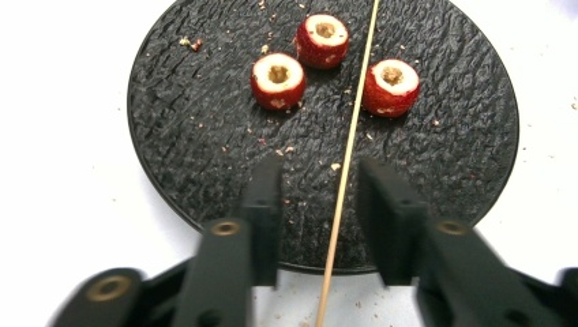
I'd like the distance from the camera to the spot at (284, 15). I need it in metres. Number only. 0.20
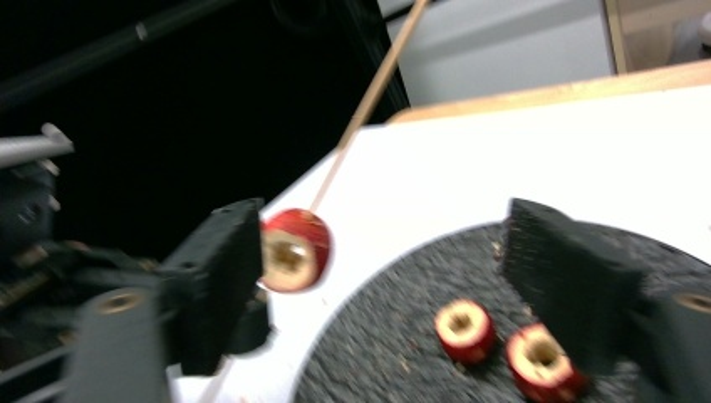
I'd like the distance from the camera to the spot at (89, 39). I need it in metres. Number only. 1.02
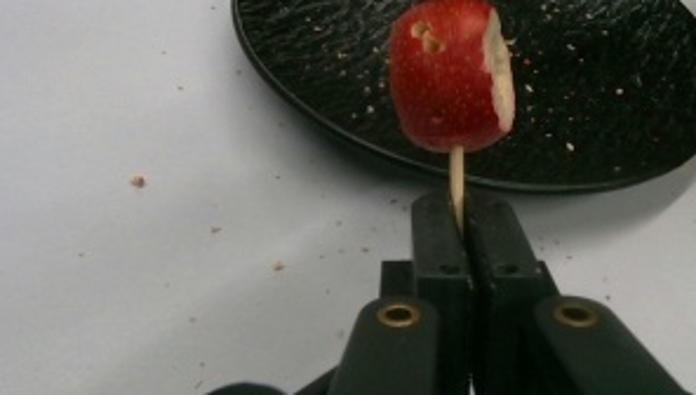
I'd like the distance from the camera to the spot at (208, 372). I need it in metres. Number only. 0.14
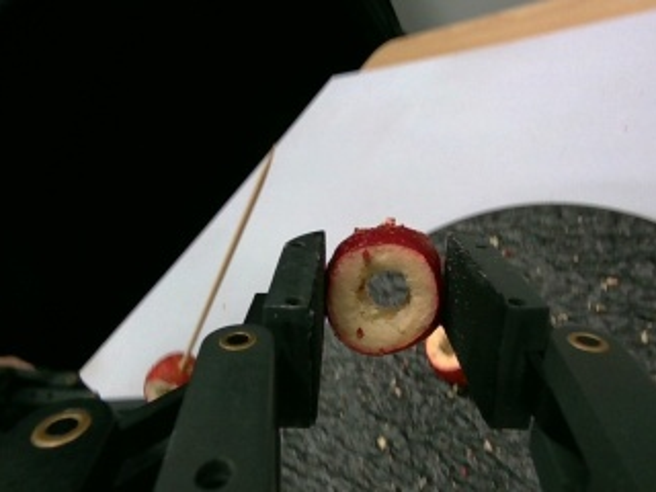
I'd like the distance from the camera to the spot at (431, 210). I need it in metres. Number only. 0.31
